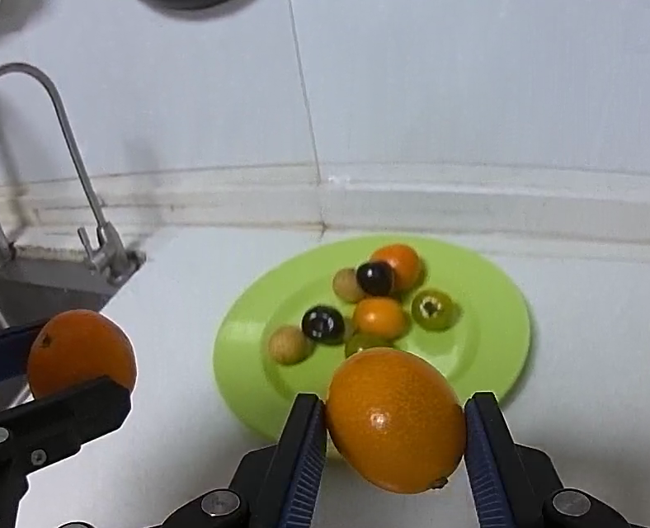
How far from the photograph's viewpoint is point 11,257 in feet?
2.082

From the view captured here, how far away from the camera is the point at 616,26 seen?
0.312 meters

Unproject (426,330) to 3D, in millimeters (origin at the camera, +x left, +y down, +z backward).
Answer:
(-70, 47, -349)

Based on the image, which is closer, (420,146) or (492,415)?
(492,415)

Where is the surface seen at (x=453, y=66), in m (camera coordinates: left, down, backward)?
(-0.101, -0.162, -0.383)

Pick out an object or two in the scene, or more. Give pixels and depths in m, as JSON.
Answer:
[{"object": "smaller orange", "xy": [396, 419], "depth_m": 0.110}]

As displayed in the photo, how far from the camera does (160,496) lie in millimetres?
277

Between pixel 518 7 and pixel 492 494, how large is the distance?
0.366m

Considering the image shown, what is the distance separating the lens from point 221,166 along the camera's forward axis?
0.525 m

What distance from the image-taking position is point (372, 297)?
353mm

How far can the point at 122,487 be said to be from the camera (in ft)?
0.939

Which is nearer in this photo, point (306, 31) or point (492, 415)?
point (492, 415)

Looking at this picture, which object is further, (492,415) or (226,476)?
(226,476)

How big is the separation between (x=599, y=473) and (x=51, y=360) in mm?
266

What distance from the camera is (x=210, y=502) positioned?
3.15 inches

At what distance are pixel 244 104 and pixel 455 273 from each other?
0.258 metres

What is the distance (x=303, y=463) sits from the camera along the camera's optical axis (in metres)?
0.096
